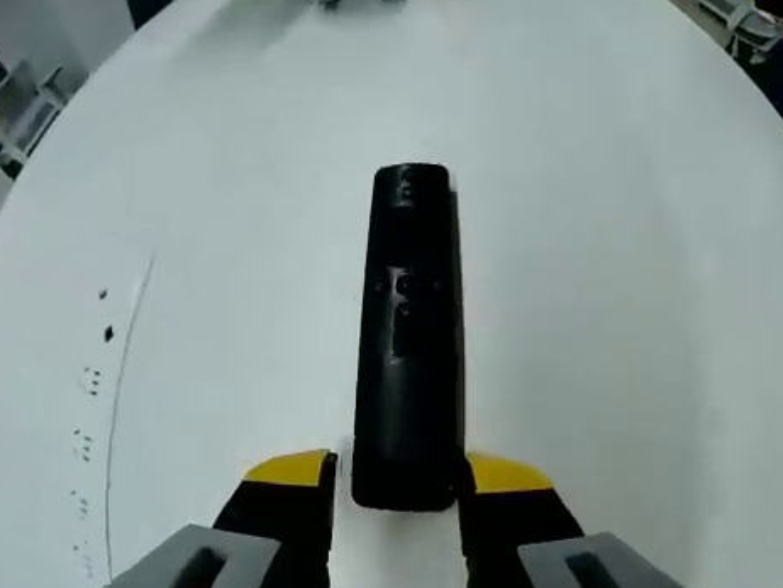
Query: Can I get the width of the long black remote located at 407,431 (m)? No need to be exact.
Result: 0.04 m
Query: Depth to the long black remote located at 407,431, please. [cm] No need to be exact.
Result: It's about 12 cm away.
